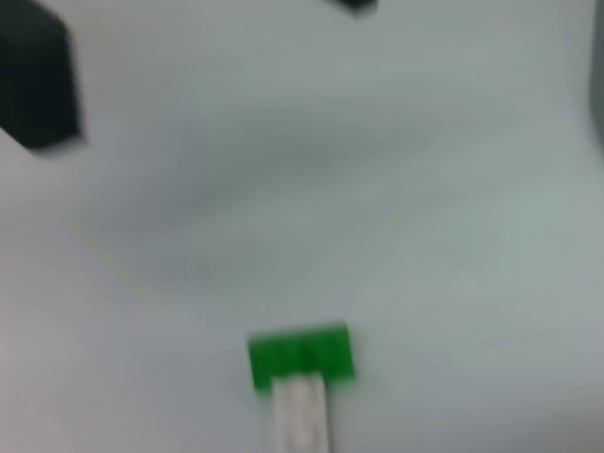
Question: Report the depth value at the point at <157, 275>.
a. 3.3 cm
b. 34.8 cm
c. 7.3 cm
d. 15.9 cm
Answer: b.

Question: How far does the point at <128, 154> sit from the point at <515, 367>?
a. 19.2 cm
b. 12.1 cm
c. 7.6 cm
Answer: a.

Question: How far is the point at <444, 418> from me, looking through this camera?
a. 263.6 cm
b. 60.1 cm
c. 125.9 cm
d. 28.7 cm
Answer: d.

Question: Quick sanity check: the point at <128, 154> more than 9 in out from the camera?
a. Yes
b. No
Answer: a.

